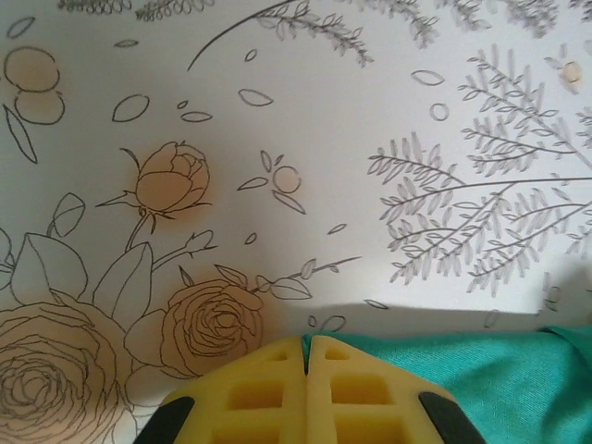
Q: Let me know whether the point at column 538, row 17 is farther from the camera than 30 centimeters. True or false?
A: false
